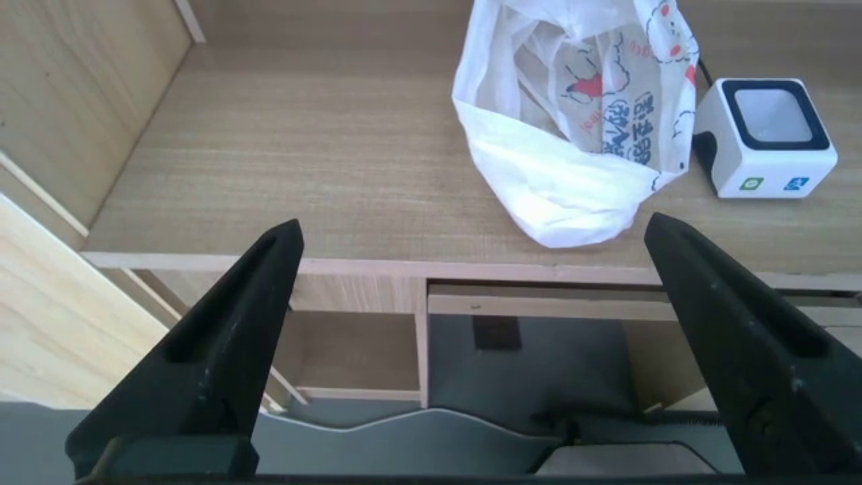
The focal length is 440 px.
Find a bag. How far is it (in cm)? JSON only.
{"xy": [579, 121], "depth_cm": 49.8}
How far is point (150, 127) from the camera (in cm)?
48.5
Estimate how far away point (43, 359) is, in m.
0.67
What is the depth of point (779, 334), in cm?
8.8
